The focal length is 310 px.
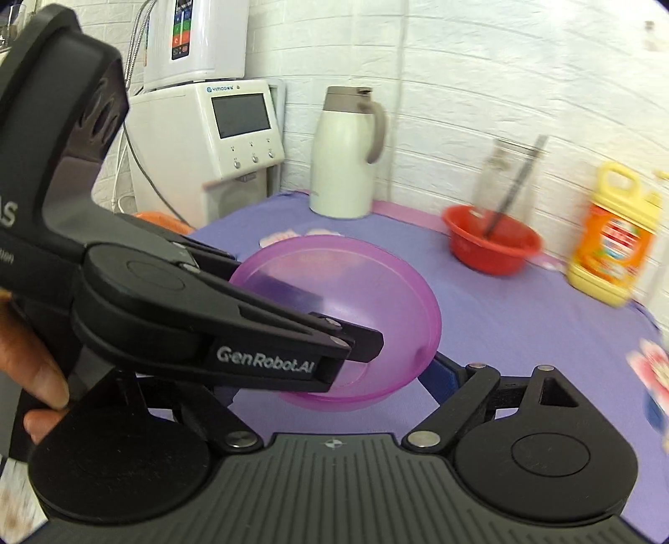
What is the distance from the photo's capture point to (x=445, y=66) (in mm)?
479

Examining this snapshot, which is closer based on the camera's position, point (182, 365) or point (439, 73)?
point (182, 365)

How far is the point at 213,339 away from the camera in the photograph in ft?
0.235

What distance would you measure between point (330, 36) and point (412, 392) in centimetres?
70.4

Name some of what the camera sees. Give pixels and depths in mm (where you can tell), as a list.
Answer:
- translucent pink bowl (360, 301)
- red bowl (491, 243)
- water dispenser (209, 138)
- yellow detergent bottle (611, 239)
- white thermos jug (347, 155): 539 mm

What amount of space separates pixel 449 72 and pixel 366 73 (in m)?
0.177

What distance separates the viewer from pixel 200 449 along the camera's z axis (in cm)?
5.0

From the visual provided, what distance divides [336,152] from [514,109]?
1.153 feet

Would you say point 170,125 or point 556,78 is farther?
point 170,125

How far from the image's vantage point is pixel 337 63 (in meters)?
0.581

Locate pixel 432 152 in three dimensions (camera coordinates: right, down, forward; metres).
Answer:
(0.195, -0.241, 0.577)

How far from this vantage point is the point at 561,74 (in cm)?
36.6

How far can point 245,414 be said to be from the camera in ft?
0.767

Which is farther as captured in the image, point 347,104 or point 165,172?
point 165,172

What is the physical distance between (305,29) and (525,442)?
803 mm

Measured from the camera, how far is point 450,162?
567mm

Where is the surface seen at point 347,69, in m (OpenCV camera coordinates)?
(0.025, -0.441, 0.578)

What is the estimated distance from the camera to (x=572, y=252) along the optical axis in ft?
1.626
